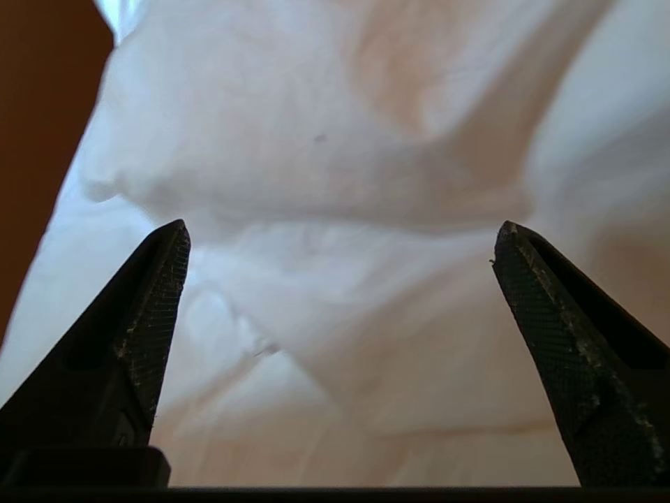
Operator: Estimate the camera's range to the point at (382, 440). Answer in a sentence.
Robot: The point at (382, 440) sits about 23.8 cm away.
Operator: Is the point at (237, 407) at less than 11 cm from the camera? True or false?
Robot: false
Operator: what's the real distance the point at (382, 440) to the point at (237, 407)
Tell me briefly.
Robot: roughly 9.6 cm
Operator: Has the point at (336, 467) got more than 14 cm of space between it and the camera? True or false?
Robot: true
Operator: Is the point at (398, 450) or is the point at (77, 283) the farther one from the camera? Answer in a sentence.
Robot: That would be the point at (77, 283).
